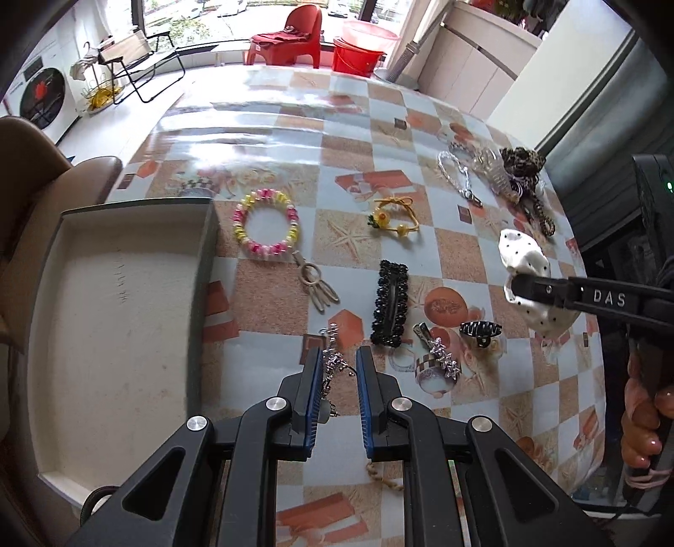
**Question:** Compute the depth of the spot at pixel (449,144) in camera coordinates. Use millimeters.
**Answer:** About 348 millimetres.

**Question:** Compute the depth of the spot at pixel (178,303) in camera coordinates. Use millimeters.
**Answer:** About 187 millimetres.

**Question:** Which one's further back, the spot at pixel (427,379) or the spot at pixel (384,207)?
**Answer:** The spot at pixel (384,207).

